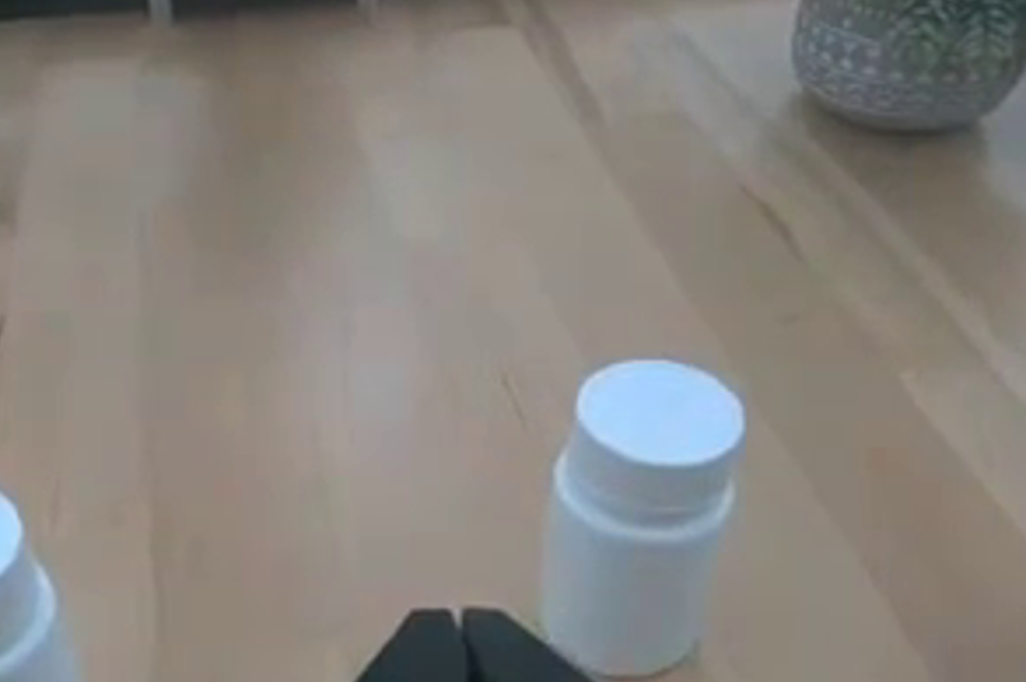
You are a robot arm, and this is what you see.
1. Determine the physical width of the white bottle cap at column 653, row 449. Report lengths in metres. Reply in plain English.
I'd say 0.034 metres.
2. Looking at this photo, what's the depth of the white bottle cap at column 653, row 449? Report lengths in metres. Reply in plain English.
The camera is 0.237 metres from the white bottle cap at column 653, row 449.
